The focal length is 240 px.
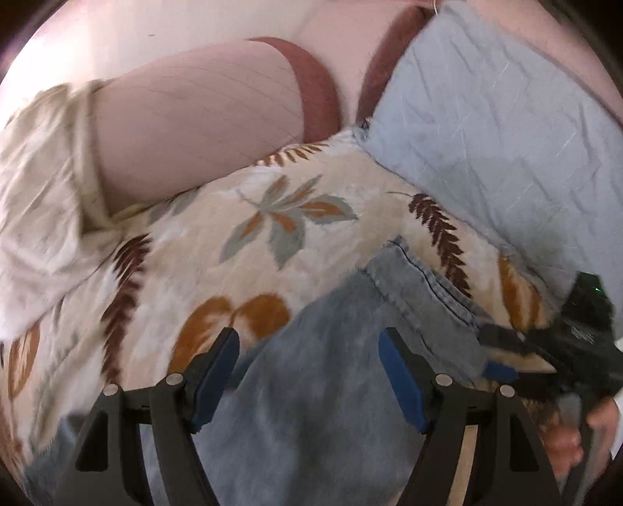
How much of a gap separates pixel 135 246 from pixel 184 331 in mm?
143

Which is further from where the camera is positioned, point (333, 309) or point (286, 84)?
point (286, 84)

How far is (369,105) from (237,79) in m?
0.26

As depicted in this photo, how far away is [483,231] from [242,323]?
1.144 ft

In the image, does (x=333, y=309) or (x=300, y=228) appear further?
(x=300, y=228)

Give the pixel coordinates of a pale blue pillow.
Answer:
(498, 128)

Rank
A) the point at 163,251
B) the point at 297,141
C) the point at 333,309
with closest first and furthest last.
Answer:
the point at 333,309
the point at 163,251
the point at 297,141

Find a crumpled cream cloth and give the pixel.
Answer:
(39, 194)

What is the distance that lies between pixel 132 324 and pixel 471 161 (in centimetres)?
46.9

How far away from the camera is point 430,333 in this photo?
184 mm

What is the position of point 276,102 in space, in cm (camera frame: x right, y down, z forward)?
(-5.0, -26.8, 31.7)

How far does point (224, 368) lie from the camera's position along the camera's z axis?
89mm

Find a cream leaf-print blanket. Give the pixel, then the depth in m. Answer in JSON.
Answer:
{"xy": [218, 249], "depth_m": 0.255}

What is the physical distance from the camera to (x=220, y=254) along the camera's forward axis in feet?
0.82

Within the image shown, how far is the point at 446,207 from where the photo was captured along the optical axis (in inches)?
12.22

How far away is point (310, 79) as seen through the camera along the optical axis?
32.7cm

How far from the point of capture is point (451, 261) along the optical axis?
0.26m

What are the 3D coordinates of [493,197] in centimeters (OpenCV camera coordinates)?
(26.3, -10.1, 25.3)

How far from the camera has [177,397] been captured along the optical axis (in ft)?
0.21

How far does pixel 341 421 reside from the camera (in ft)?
0.48
